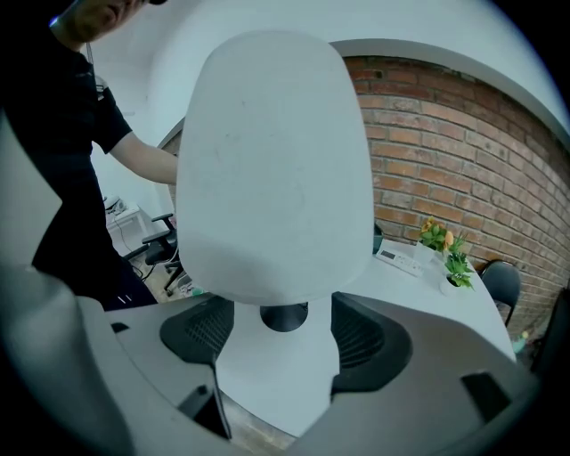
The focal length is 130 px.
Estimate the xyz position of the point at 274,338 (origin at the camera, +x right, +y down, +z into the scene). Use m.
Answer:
(-0.015, 0.202, 0.201)

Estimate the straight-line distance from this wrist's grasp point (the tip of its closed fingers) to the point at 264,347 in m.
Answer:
0.179

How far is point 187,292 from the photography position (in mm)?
659

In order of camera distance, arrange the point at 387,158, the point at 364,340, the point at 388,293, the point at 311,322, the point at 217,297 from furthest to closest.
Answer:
the point at 387,158
the point at 388,293
the point at 311,322
the point at 217,297
the point at 364,340

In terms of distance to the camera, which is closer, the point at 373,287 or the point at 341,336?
the point at 341,336

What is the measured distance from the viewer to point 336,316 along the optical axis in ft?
0.247

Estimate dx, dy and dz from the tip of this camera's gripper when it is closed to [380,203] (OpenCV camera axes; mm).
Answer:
(380, -141, 340)

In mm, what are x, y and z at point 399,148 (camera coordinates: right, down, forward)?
(396, -267, 336)

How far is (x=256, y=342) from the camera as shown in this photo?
0.195 meters

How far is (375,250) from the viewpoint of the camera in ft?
1.237

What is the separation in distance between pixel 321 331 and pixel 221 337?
8.63 inches

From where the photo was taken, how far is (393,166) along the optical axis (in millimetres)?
374

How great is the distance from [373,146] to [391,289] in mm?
459

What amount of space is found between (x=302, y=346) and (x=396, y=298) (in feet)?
0.793

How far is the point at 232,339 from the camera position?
19.6cm

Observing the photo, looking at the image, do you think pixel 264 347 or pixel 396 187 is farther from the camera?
pixel 396 187

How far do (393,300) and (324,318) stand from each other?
173 mm

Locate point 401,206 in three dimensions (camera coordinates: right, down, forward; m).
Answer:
(0.440, -0.076, 0.406)

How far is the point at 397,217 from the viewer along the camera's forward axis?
429mm

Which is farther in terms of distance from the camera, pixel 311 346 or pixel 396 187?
pixel 396 187

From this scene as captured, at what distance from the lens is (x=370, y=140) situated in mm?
379

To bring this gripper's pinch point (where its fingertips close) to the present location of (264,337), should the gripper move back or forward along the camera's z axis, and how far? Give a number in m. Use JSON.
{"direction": "forward", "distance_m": 0.097}

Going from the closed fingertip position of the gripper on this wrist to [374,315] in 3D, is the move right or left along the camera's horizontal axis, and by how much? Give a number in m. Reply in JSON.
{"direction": "right", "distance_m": 0.048}

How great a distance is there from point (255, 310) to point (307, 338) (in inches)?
4.72

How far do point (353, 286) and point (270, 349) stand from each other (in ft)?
0.759

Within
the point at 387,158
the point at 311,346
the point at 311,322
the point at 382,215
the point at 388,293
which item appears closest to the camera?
the point at 311,346

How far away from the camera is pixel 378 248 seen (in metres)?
0.372
